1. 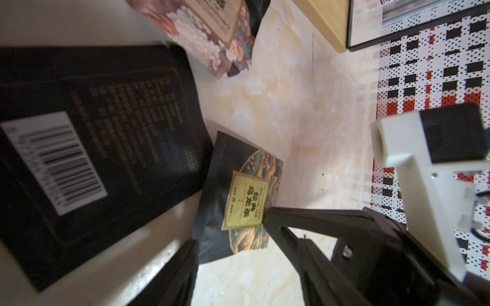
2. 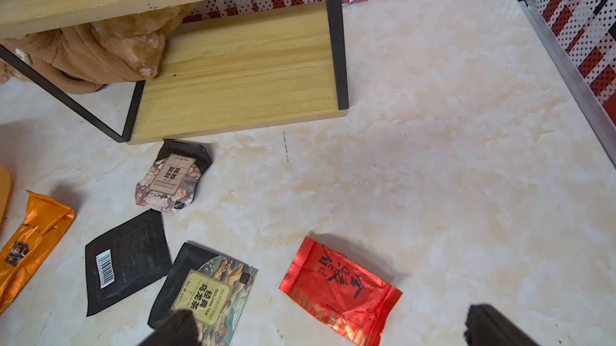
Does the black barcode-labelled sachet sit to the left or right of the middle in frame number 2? left
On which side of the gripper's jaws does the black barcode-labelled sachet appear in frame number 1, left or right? left
